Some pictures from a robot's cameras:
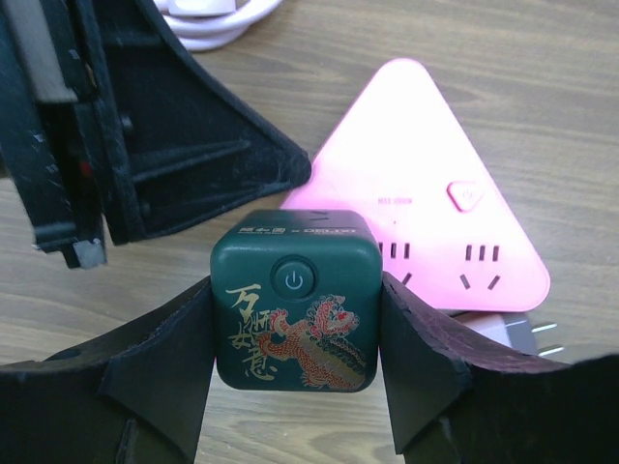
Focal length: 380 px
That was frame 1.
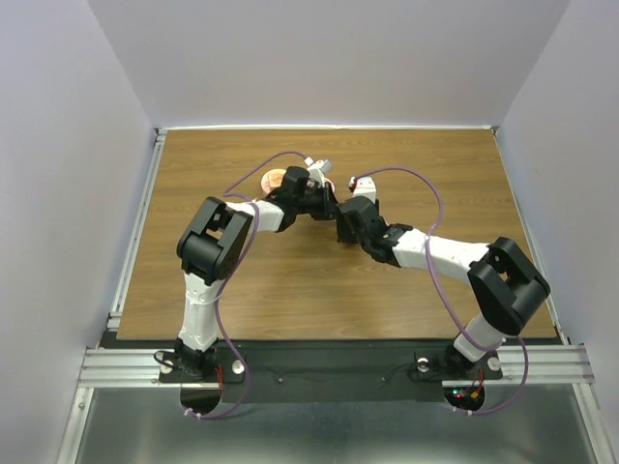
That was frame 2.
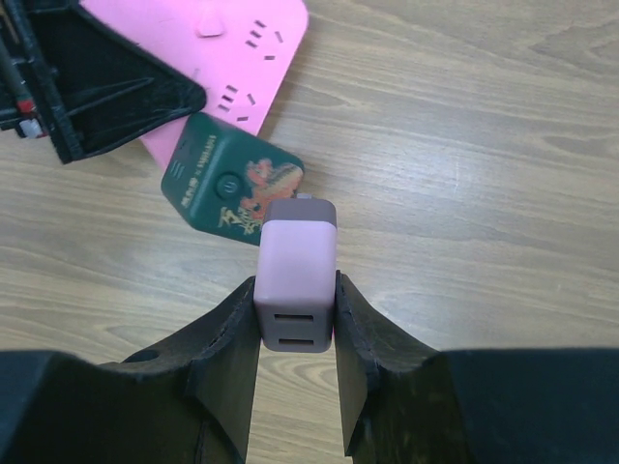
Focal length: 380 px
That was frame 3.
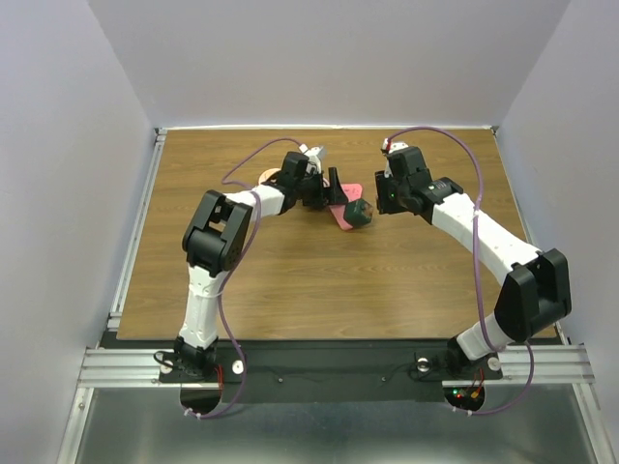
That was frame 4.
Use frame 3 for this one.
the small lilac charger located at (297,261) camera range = 4.9 inches
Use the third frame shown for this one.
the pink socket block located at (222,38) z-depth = 8.8 inches
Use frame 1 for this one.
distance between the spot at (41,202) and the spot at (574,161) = 9.2 inches
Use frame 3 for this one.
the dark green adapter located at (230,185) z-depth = 8.1 inches
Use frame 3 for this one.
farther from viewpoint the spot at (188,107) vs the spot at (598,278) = the spot at (598,278)
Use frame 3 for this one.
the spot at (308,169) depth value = 11.1 inches
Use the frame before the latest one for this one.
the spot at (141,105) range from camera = 7.8 inches
